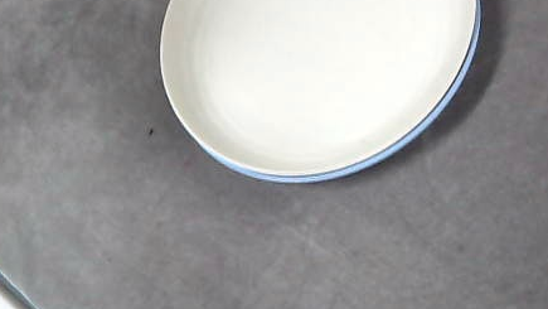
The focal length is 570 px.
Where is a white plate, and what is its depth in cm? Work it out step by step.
Pixel: (319, 38)
Edge pixels: (160, 46), (475, 46)
Apparent span = 475 - 160 = 315 px
Physical span ≈ 20.5 cm
Depth = focal length * physical span / apparent span = 570 * 20.5 / 315 = 37.1 cm
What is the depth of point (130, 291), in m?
0.386
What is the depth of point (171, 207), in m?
0.397
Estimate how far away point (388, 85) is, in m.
0.355
